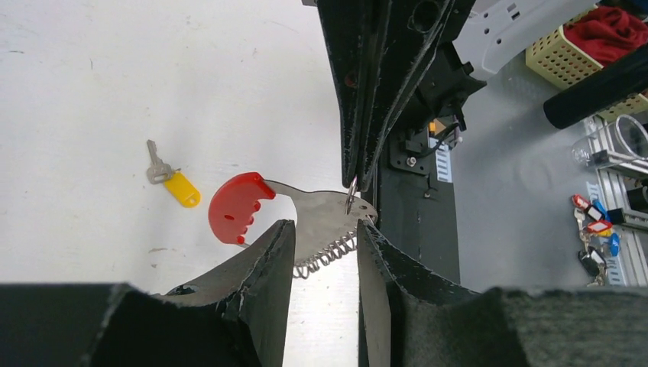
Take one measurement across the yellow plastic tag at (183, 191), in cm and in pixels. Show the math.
Physical size: about 4.1 cm
Edge pixels: (171, 178), (196, 205)
Size in pixels = sqrt((196 - 171)^2 + (205 - 178)^2) = 37 px
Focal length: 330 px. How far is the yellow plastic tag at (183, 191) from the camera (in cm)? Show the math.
Depth = focal length * physical size / size in pixels = 330 * 4.1 / 37 = 36.6 cm
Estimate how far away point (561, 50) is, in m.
0.634
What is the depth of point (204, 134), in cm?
40.2
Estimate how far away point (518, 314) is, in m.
0.032
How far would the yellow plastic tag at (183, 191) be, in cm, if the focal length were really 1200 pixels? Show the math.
Depth = focal length * physical size / size in pixels = 1200 * 4.1 / 37 = 133.0 cm
